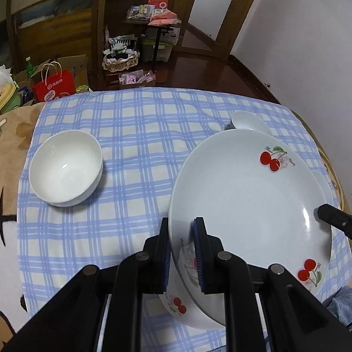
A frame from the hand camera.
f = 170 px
**Question:** From the camera, how far is point (147, 235)? Measure in cm. Format: JSON
**Answer:** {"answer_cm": 25.9}

**Question:** Measure how far point (159, 46) and the blue checked cloth at (130, 136) are from each other. Measure in cm. Format: JSON
**Answer:** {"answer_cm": 135.2}

**Question:** Need the closer of point (184, 303) and the blue checked cloth at (130, 136) to the camera. Format: JSON
**Answer:** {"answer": "point (184, 303)"}

**Question:** Tell me: point (214, 34) or point (128, 224), which is nearer the camera? Format: JSON
**Answer:** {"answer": "point (128, 224)"}

**Question:** which is deeper point (159, 46) or point (309, 109)
Format: JSON
**Answer:** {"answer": "point (159, 46)"}

